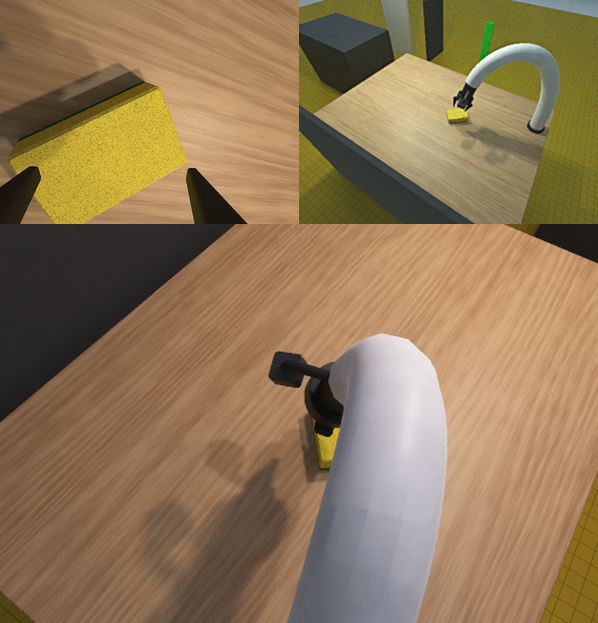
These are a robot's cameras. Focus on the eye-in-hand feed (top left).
From where the picture was taken, the sponge near (101, 154) is about 15.7 centimetres away.
Of the point at (234, 4) and the point at (228, 186), the one in front from the camera's view is the point at (234, 4).
A straight line from the point at (116, 55) to the sponge near (101, 154) would be 7.9 centimetres long.
A string stretched from the point at (214, 24) to the point at (192, 148) would measure 12.2 centimetres.
